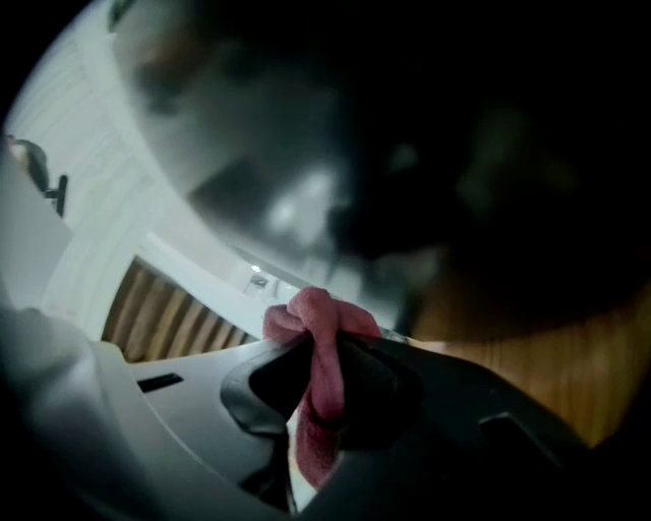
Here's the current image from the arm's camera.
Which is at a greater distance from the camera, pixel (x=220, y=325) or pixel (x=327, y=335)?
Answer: pixel (x=220, y=325)
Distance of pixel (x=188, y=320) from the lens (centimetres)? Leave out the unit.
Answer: 153.0
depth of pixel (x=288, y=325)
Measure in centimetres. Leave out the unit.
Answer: 10.7
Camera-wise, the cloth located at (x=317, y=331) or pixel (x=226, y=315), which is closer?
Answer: cloth located at (x=317, y=331)
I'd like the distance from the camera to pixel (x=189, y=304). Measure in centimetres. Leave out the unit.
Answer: 157.4
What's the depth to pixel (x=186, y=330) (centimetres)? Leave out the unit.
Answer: 147.9
